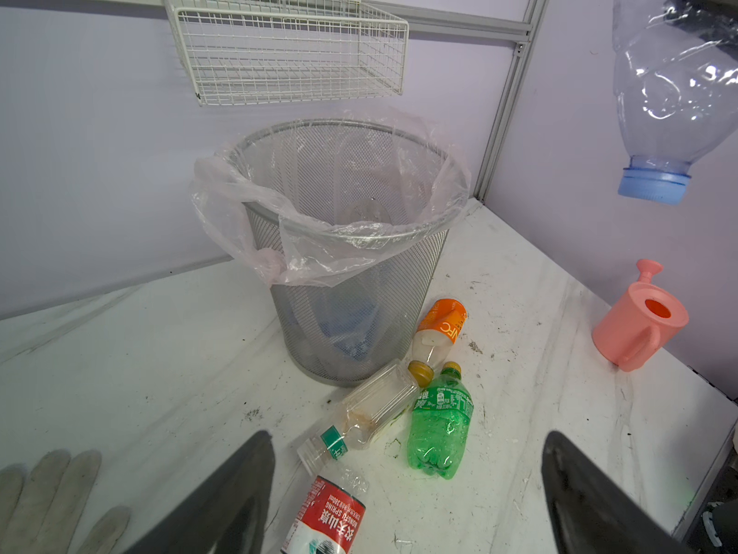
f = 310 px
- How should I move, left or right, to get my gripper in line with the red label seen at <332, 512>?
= left
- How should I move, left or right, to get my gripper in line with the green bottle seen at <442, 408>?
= right
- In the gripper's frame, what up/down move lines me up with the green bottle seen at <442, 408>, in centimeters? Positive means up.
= -25.0
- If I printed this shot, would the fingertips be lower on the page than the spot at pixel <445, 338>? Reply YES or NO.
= YES
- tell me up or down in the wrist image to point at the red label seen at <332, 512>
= down
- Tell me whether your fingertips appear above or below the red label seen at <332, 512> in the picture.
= above
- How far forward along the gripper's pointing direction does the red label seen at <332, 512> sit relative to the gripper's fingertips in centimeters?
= 11.7
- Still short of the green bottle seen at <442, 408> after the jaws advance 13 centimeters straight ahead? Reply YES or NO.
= YES
